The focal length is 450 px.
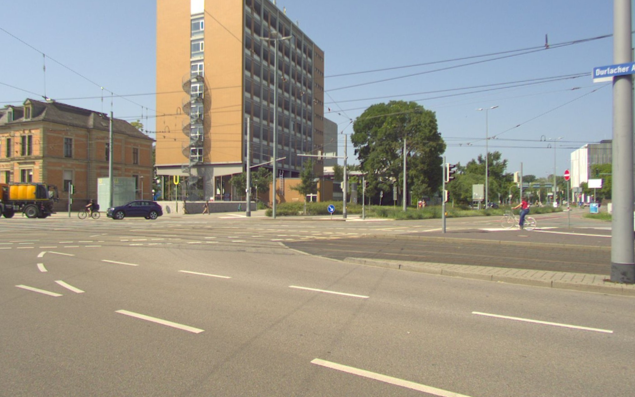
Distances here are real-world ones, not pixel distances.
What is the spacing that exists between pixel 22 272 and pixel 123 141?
59.2 meters

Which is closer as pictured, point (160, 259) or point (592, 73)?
point (592, 73)

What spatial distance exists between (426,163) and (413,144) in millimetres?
4323

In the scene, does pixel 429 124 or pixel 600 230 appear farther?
pixel 429 124

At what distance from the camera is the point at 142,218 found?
119 feet

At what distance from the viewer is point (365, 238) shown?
787 inches

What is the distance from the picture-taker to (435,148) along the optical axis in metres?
80.0

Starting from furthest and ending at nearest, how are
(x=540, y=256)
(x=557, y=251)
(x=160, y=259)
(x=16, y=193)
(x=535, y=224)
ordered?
(x=16, y=193) → (x=535, y=224) → (x=557, y=251) → (x=540, y=256) → (x=160, y=259)

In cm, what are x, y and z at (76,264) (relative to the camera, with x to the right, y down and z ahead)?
(-590, 158, 1049)

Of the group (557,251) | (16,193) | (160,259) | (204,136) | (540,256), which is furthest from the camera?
(204,136)

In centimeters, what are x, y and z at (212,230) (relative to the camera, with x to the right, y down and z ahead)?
(-585, 173, 2448)

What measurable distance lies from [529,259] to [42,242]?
654 inches

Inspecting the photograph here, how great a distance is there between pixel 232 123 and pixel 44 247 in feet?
202

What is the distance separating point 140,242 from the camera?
1666cm

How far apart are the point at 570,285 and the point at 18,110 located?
215 feet

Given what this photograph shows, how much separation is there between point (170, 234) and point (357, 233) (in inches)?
361

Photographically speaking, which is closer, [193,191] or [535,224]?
[535,224]

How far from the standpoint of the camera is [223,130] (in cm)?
7456

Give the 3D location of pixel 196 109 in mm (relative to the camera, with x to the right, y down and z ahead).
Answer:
(-21068, -15027, 76128)

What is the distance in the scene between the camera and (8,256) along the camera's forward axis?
11.5 meters

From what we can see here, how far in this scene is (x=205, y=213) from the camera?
54.2 metres

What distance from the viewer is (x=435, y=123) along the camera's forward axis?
268 feet

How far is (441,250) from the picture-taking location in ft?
50.0
